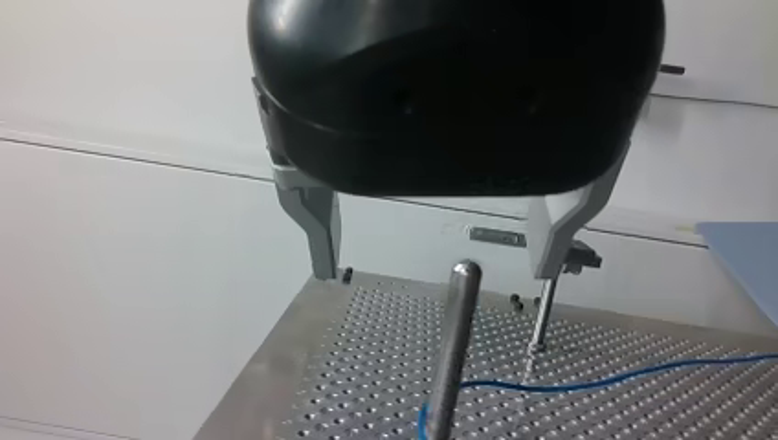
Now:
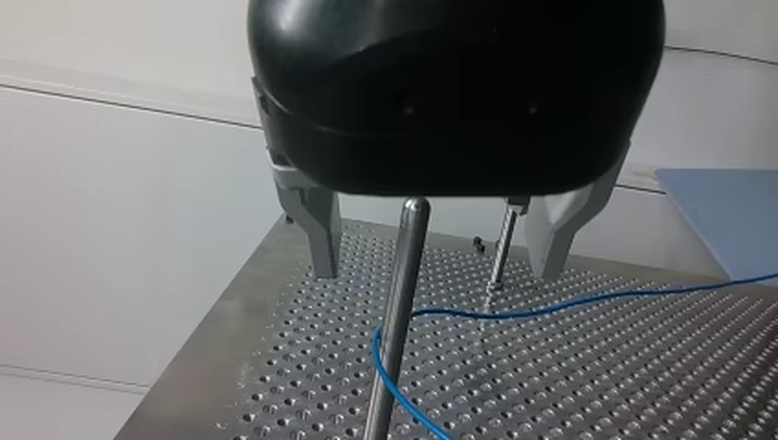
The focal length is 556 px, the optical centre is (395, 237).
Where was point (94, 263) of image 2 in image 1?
[125, 317]
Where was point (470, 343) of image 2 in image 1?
[515, 413]
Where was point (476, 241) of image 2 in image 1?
[513, 298]
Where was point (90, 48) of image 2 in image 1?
[131, 109]
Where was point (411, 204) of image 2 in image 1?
[462, 268]
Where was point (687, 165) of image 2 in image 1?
[728, 218]
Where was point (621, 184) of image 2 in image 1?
[659, 237]
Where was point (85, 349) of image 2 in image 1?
[112, 405]
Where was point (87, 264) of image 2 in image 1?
[118, 319]
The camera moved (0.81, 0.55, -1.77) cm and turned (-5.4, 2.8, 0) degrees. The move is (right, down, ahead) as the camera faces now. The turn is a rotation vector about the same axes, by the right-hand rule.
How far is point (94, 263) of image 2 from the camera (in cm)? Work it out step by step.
In image 1: (125, 317)
Lens distortion: small
Without the rotation = (125, 317) rotated by (5.4, -2.8, 0) degrees = (93, 265)
Disparity in y = 265 - 263 = 2 px, too small to triangulate
Depth by eye ~ 124.7 cm
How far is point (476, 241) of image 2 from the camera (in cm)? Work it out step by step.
In image 1: (513, 298)
Lens distortion: small
Without the rotation = (513, 298) rotated by (5.4, -2.8, 0) degrees = (484, 245)
Disparity in x = 484 - 476 = 8 px, too small to triangulate
Depth by eye ~ 71.0 cm
